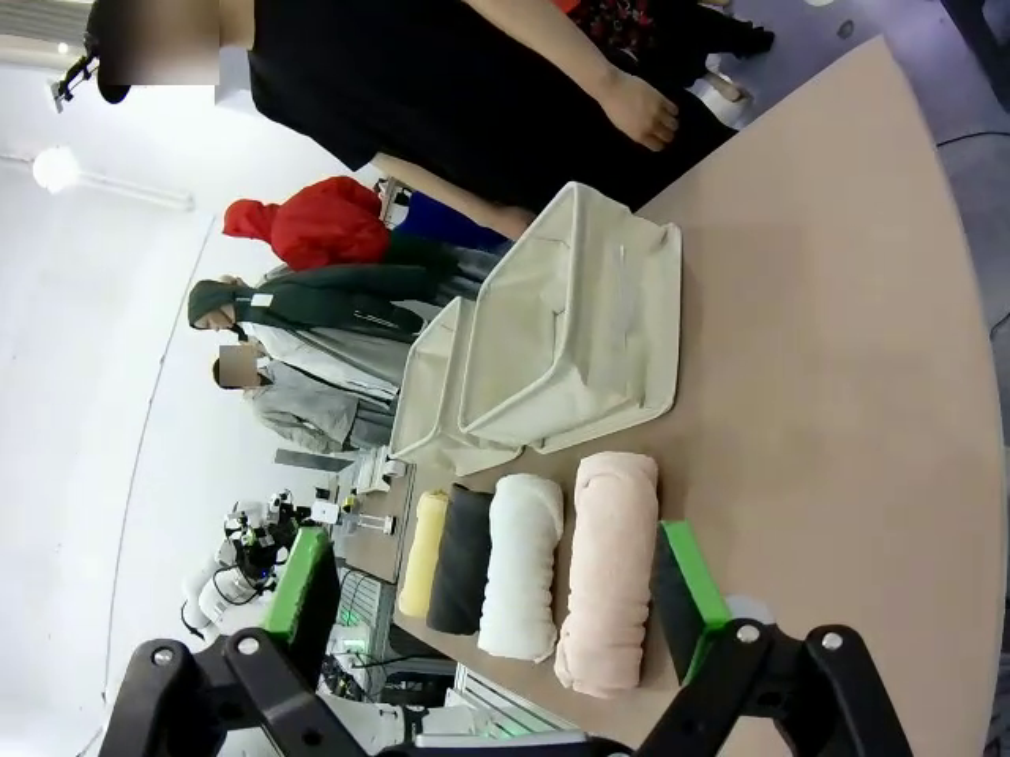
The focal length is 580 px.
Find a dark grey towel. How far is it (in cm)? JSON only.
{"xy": [464, 551], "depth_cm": 78.1}
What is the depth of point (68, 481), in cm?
338.7
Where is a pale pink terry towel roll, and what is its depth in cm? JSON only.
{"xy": [597, 663], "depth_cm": 45.3}
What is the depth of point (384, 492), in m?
2.214
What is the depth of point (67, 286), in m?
3.576
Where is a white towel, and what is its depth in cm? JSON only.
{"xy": [527, 505], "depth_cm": 63.2}
